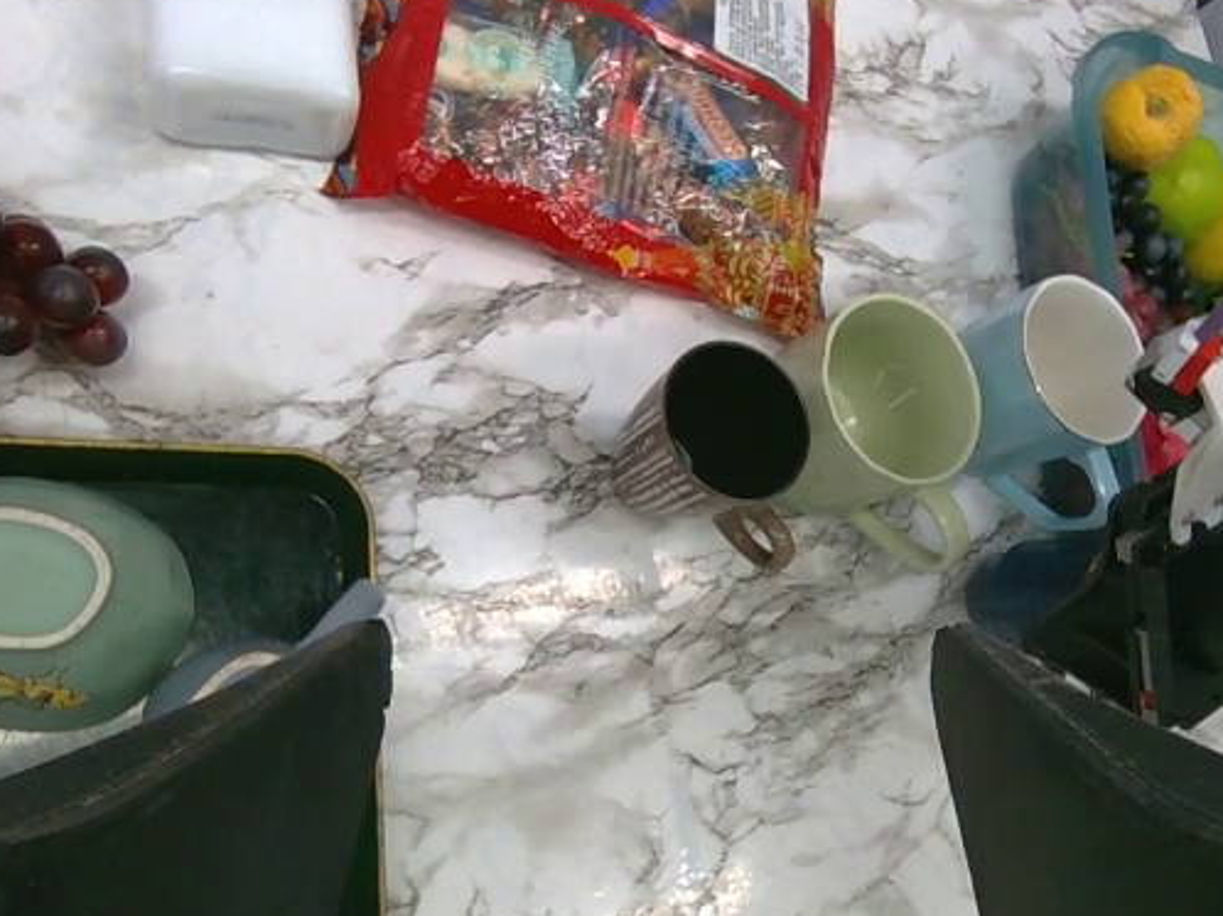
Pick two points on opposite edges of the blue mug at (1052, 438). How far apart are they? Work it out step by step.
Actual size: about 12.1 cm
Opposite edges: (1047, 281), (1056, 531)
Size in the image = sqrt((1056 - 1047)^2 + (531 - 281)^2) = 250 px
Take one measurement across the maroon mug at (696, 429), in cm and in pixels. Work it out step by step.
Actual size: about 7.1 cm
Opposite edges: (640, 404), (796, 475)
Size in the image = sqrt((796 - 640)^2 + (475 - 404)^2) = 171 px
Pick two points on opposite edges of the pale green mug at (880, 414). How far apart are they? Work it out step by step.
Actual size: about 12.5 cm
Opposite edges: (880, 295), (880, 546)
Size in the image = 546 - 295 = 251 px
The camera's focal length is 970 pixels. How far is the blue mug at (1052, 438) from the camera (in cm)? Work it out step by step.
Depth = focal length * actual size / size in the image = 970 * 12.1 / 250 = 46.9 cm
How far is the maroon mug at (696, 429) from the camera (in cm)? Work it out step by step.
Depth = focal length * actual size / size in the image = 970 * 7.1 / 171 = 40.3 cm
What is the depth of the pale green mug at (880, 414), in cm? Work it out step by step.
Depth = focal length * actual size / size in the image = 970 * 12.5 / 251 = 48.3 cm
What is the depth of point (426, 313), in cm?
42.0
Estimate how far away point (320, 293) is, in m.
0.401
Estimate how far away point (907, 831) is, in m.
0.484
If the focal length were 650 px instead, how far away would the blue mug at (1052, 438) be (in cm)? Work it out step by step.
Depth = focal length * actual size / size in the image = 650 * 12.1 / 250 = 31.5 cm
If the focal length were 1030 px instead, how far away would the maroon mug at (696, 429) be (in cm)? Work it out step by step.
Depth = focal length * actual size / size in the image = 1030 * 7.1 / 171 = 42.8 cm
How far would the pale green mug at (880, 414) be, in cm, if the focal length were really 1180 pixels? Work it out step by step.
Depth = focal length * actual size / size in the image = 1180 * 12.5 / 251 = 58.8 cm
